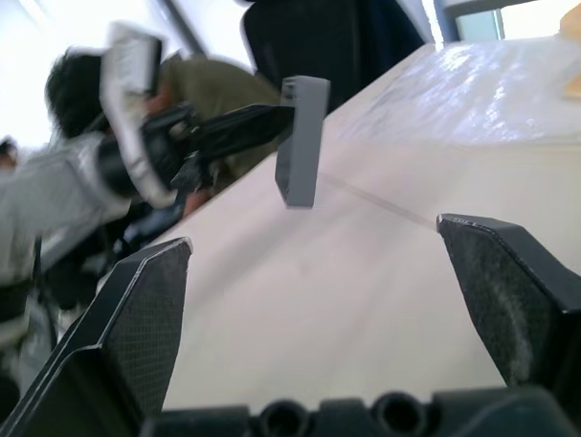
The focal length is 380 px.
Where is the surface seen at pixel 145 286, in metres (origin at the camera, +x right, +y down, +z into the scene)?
(-0.029, 0.013, 0.074)

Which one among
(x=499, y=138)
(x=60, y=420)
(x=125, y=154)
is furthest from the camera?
(x=499, y=138)

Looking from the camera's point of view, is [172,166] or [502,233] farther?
[172,166]

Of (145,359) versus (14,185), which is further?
(14,185)

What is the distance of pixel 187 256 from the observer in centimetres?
10.5

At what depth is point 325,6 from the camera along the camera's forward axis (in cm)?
96.1

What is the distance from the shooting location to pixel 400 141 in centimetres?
52.6

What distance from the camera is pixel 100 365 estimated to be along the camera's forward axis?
6.2 cm

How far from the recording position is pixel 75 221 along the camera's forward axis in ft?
0.872

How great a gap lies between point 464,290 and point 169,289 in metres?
0.070

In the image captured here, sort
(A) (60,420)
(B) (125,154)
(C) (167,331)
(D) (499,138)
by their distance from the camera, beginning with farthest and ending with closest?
1. (D) (499,138)
2. (B) (125,154)
3. (C) (167,331)
4. (A) (60,420)

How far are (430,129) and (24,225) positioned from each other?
0.476 metres

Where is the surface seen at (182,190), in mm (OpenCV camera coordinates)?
(-75, -20, 258)

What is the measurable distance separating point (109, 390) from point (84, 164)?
225mm

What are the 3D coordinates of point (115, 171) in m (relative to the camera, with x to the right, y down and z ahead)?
(-0.119, -0.032, 0.251)

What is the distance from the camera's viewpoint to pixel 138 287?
0.071 metres

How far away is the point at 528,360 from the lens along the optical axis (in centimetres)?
6.7

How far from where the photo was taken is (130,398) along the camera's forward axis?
6.7 cm

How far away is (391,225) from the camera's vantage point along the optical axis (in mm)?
396

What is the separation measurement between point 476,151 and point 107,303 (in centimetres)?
45.3

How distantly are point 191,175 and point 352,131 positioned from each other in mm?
409

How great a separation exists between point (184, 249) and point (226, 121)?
0.543 feet

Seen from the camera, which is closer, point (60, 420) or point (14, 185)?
point (60, 420)
